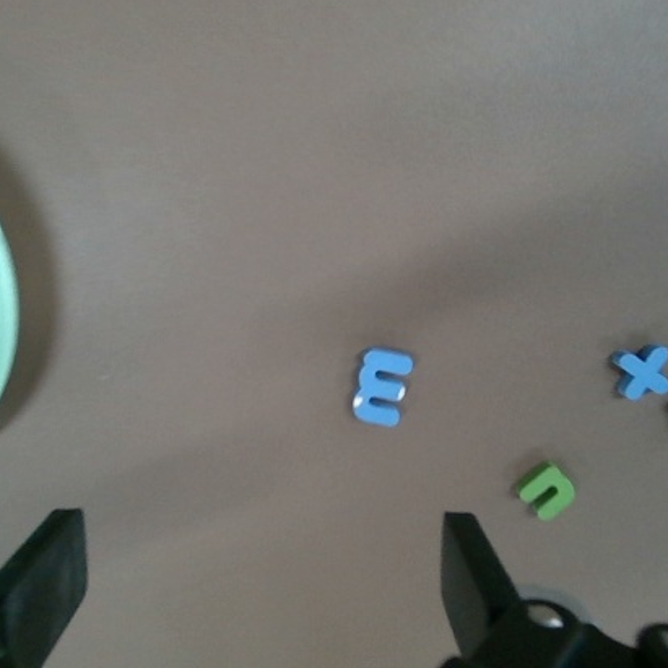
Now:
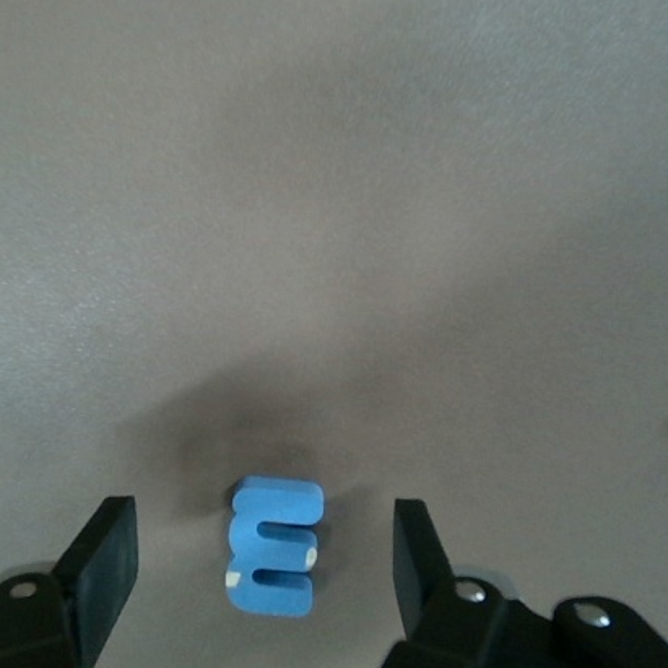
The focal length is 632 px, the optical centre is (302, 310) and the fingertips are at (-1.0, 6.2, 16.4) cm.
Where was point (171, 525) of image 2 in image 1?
[321, 370]
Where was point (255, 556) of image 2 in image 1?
[372, 389]
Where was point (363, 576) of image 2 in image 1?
[427, 409]
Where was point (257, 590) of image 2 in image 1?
[370, 409]
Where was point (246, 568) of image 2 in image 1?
[366, 395]
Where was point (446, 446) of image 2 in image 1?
[478, 340]
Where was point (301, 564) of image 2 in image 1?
[396, 396]
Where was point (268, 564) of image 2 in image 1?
[378, 395]
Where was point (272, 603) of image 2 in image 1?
[377, 417]
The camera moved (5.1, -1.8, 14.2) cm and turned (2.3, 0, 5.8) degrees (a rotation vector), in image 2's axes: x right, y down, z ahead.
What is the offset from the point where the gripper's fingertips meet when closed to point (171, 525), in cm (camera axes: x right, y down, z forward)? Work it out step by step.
Same point in image 1: (321, 370)
Lens distortion: small
Corrected for the turn = (321, 370) rotated by (-2.3, 0, -5.8) degrees = (328, 393)
Shift in x = 328 - 171 = 157 px
Pixels from centre = 328 - 302 = 26 px
Depth = (focal length * move right - pixels from centre * move ahead) / shift = (632 * 5.1 - 26 * 14.2) / 157 = (3223.2 - 369.2) / 157 = 2854 / 157 = 18.2 cm
Right of the camera = (x - centre x) * depth / focal length = (171 - 302) * 18.2 / 632 = -3.8 cm
Down from the camera = (y - centre y) * depth / focal length = (525 - 310) * 18.2 / 632 = 6.2 cm
From the fingertips = (right, down, depth) - fingertips = (-3.8, 6.2, 18.2) - (-1.0, 6.2, 16.4) = (-2.8, 0.0, 1.8) cm
Between the fingers? no
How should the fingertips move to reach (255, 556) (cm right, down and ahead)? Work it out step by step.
Same point in image 1: (372, 389)
Lens distortion: small
Corrected for the turn = (372, 389) rotated by (-2.3, 0, -5.8) degrees = (381, 407)
Shift in y = 407 - 556 = -149 px
Pixels from centre = 407 - 310 = 97 px
Depth = (focal length * move down - pixels from centre * move ahead) / shift = (632 * (-1.8) - 97 * 14.2) / (-149) = (-1137.6 - 1377.4) / (-149) = -2515 / (-149) = 16.9 cm
Right of the camera = (x - centre x) * depth / focal length = (255 - 302) * 16.9 / 632 = -1.3 cm
Down from the camera = (y - centre y) * depth / focal length = (556 - 310) * 16.9 / 632 = 6.6 cm
From the fingertips = (right, down, depth) - fingertips = (-1.3, 6.6, 16.9) - (-1.0, 6.2, 16.4) = (-0.3, 0.4, 0.5) cm
Between the fingers? yes
